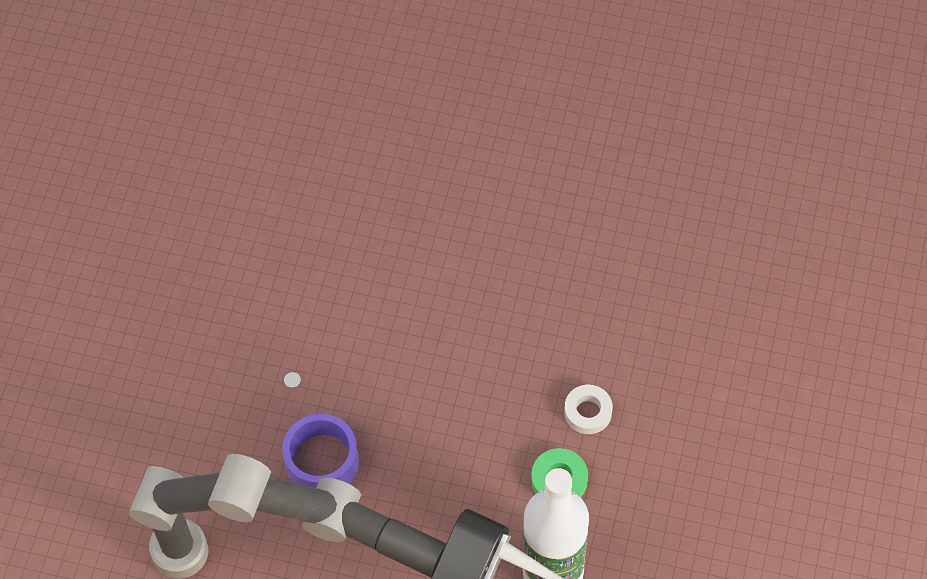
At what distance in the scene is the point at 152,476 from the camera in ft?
8.214

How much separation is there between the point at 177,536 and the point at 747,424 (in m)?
0.740

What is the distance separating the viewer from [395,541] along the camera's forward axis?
2478 mm

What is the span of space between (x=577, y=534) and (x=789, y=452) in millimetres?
387

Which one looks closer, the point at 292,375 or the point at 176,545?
the point at 176,545

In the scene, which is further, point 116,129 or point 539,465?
point 116,129

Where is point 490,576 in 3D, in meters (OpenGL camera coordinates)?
(0.031, -0.331, -2.462)

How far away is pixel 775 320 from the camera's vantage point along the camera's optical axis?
9.242ft

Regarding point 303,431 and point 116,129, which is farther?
point 116,129

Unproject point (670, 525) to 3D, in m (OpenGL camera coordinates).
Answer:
(0.261, -0.297, -2.690)

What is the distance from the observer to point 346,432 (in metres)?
2.702

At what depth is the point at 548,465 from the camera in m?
2.709

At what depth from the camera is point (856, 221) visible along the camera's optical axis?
2.882 meters

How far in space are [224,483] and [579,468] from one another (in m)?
0.534

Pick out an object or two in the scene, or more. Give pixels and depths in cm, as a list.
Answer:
- bottle (556,527): 246.0 cm

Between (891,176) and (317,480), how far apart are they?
0.894 m

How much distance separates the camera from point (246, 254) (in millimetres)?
2875

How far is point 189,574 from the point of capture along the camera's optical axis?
8.721ft
